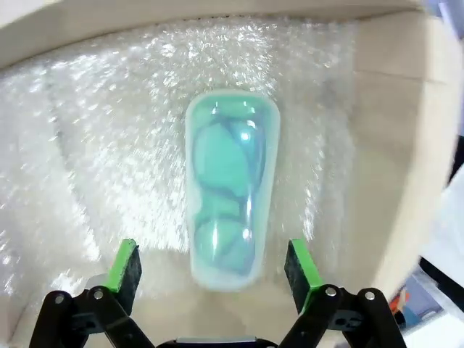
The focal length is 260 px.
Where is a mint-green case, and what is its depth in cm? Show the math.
Position in the image: (232, 188)
Edges: (186, 190), (271, 190)
Apparent span = 271 − 186 = 85 px
True span ≈ 6.2 cm
Distance from the camera = focal length × true span ÷ apparent span = 260 × 6.2 ÷ 85 = 19.0 cm
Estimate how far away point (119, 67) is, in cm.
15.8
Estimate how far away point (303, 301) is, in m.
0.10
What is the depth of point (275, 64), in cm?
17.3
